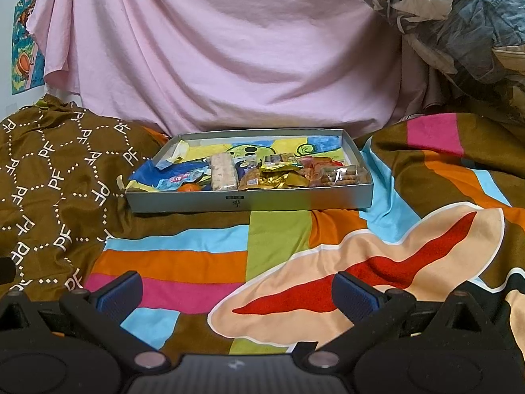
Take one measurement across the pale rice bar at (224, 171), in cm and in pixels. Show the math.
Real size ≈ 3.8 cm
Endpoints: (210, 172), (235, 171)
Size in pixels = √((235 - 210)² + (172 - 171)²) = 25 px
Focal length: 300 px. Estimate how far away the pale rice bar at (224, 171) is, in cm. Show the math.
Distance from the camera = focal length × real size / size in pixels = 300 × 3.8 / 25 = 45.6 cm
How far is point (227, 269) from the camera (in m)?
0.327
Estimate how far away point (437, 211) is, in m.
0.283
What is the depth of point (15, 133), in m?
0.456
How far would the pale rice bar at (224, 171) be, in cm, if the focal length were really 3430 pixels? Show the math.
Distance from the camera = focal length × real size / size in pixels = 3430 × 3.8 / 25 = 521.4 cm
